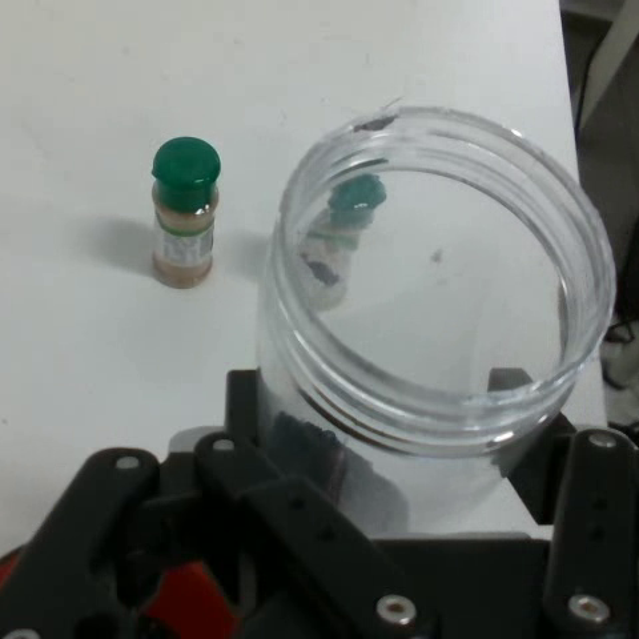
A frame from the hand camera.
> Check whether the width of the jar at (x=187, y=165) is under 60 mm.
yes
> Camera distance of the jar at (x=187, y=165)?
Estimated at 43.2 cm.
